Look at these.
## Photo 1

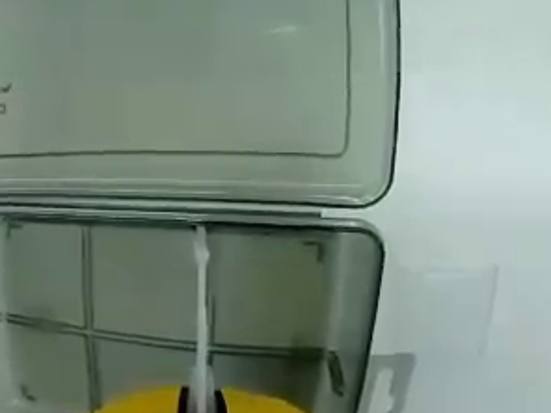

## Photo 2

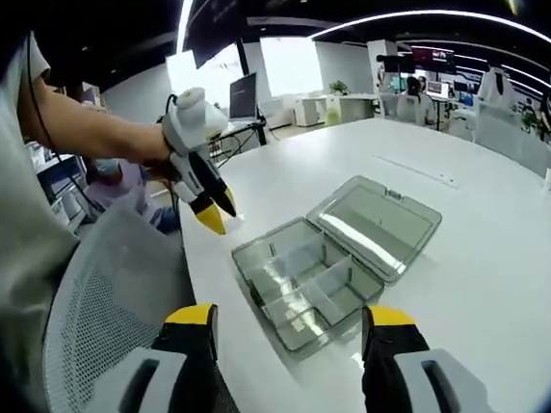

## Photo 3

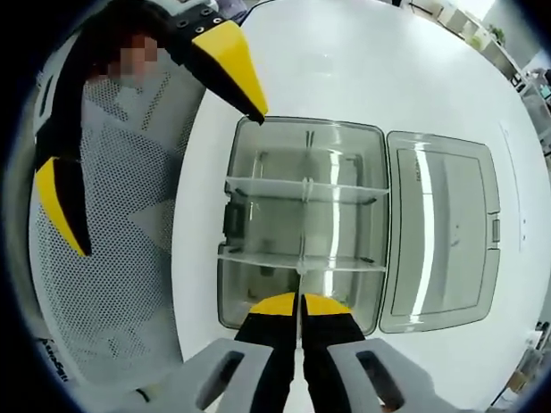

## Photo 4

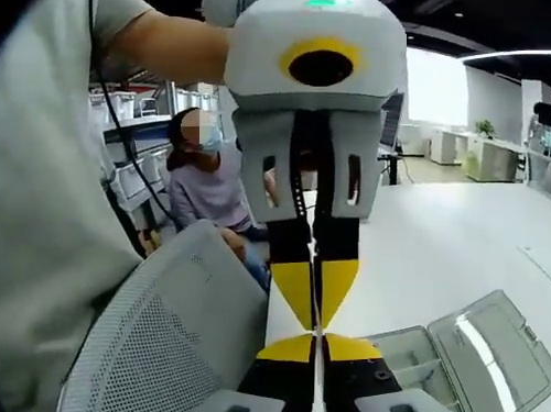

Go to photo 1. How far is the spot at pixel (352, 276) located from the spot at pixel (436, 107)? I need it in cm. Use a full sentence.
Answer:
Between the spot at pixel (352, 276) and the spot at pixel (436, 107), the distance is 7.7 cm.
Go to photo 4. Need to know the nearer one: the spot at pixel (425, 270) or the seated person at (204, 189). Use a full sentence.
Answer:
Comparing the spot at pixel (425, 270) and the seated person at (204, 189), the smaller distance from the camera belongs to the spot at pixel (425, 270).
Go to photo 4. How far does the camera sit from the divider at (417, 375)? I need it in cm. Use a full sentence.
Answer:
The image puts the divider at (417, 375) at a depth of 15.9 cm.
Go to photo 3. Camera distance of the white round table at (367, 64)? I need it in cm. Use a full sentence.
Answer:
The image puts the white round table at (367, 64) at a depth of 19.0 cm.
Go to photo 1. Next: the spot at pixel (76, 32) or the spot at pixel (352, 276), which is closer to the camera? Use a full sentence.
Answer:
Depth-wise, of the spot at pixel (76, 32) and the spot at pixel (352, 276), the nearer is the spot at pixel (76, 32).
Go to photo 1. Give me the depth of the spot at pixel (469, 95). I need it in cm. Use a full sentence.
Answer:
In camera coordinates, the spot at pixel (469, 95) has a depth of 15.1 cm.
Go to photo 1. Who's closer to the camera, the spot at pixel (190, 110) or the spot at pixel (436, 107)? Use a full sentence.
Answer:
Weighing the spot at pixel (190, 110) against the spot at pixel (436, 107) for camera distance, the nearer is the spot at pixel (190, 110).
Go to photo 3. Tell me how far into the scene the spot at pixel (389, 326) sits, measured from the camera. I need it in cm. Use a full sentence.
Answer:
In camera coordinates, the spot at pixel (389, 326) has a depth of 10.2 cm.
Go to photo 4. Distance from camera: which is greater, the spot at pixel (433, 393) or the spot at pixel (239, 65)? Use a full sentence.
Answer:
Of the spot at pixel (433, 393) and the spot at pixel (239, 65), the one farther from the camera is the spot at pixel (433, 393).
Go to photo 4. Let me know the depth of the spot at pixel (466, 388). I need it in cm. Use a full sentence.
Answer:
Along the camera's viewing axis, the spot at pixel (466, 388) is 11.2 cm out.
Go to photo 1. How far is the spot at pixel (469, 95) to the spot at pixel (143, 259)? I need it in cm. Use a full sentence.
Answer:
The actual distance between the spot at pixel (469, 95) and the spot at pixel (143, 259) is close to 15.4 cm.
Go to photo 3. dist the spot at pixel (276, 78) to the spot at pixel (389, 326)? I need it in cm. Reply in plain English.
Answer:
Straight-line distance, the spot at pixel (276, 78) to the spot at pixel (389, 326): 28.6 cm.
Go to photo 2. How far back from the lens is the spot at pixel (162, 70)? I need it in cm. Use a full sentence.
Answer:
In camera coordinates, the spot at pixel (162, 70) has a depth of 286.3 cm.
